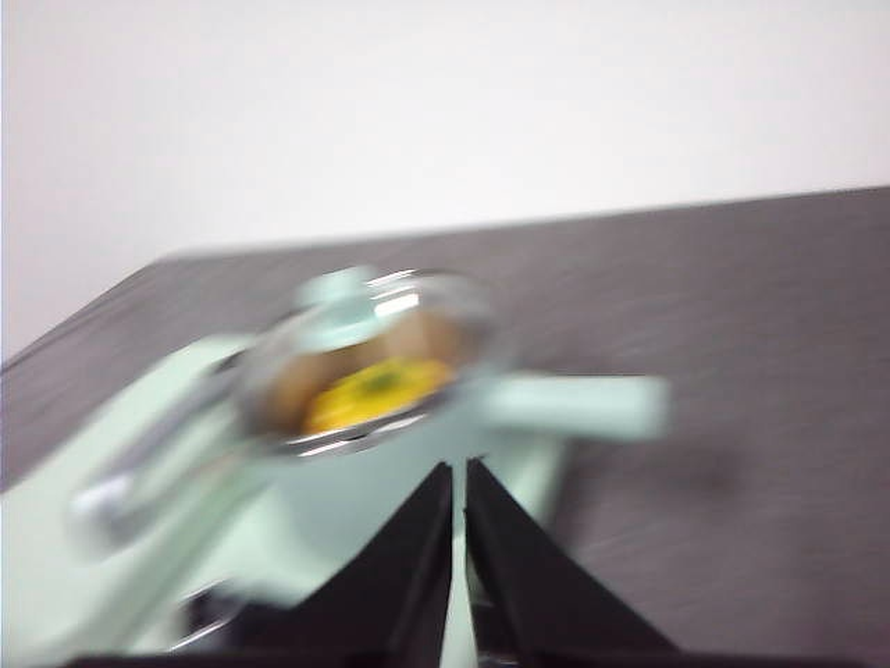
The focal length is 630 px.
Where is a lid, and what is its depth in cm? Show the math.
Position in the image: (335, 388)
Edges: (242, 386), (492, 314)
Size in the image = √((492 − 242)² + (386 − 314)²) = 260 px
Actual size ≈ 15.1 cm
Distance = focal length × actual size / size in the image = 630 × 15.1 / 260 = 36.6 cm
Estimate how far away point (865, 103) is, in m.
0.60
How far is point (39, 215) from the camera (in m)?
1.15
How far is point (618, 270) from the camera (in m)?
0.64
